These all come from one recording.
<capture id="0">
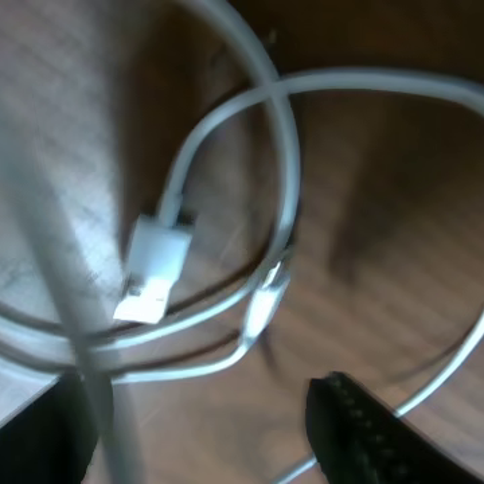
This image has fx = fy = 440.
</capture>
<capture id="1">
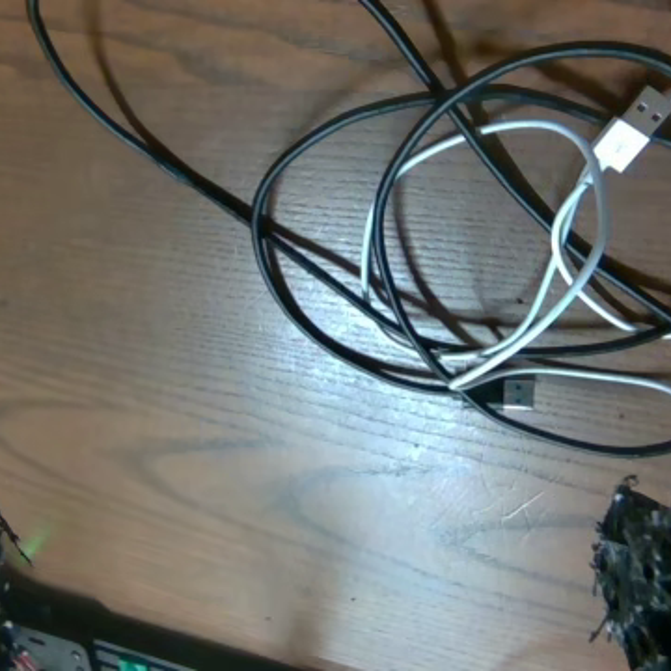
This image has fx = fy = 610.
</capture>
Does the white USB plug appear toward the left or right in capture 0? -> left
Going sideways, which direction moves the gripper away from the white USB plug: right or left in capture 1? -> left
